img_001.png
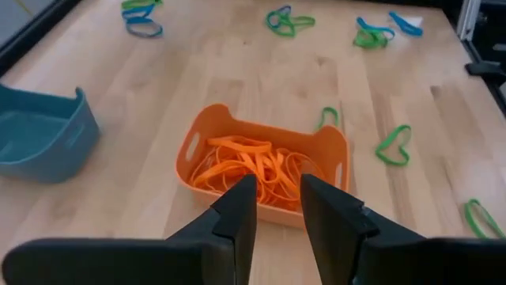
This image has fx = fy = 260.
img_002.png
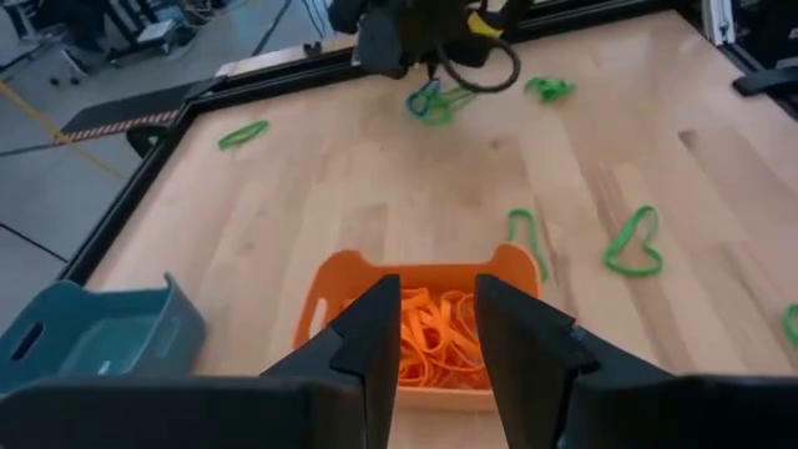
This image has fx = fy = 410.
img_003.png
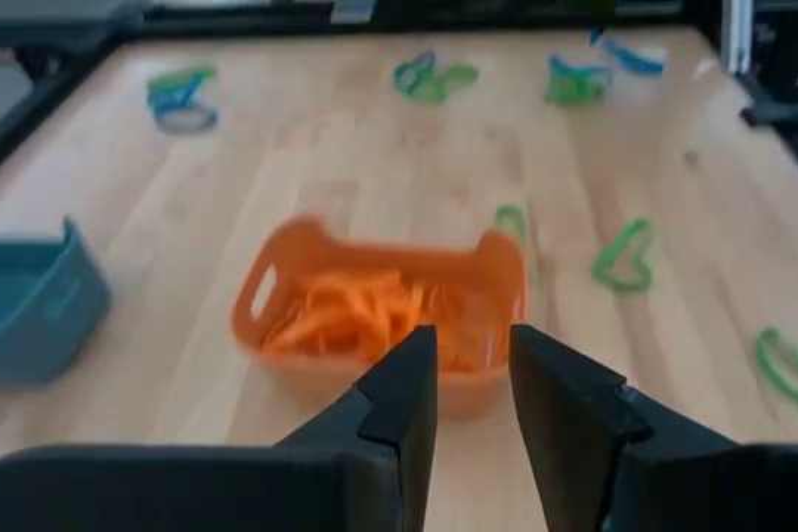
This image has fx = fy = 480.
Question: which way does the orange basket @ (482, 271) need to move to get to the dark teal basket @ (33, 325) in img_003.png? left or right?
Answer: left

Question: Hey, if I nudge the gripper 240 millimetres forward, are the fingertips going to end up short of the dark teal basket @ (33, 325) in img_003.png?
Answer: no

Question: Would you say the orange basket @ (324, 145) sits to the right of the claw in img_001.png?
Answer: yes

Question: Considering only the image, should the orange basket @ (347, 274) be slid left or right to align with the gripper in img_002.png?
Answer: right

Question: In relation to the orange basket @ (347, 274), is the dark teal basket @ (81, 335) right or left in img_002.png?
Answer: left

